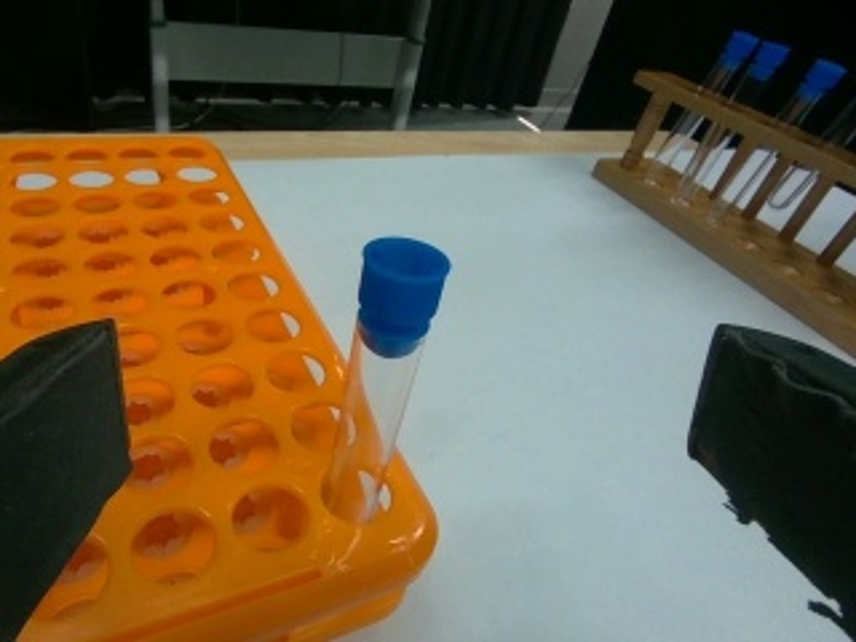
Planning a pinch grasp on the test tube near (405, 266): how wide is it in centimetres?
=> roughly 1.4 centimeters
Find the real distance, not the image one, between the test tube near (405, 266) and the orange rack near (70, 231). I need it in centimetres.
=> roughly 15.8 centimeters
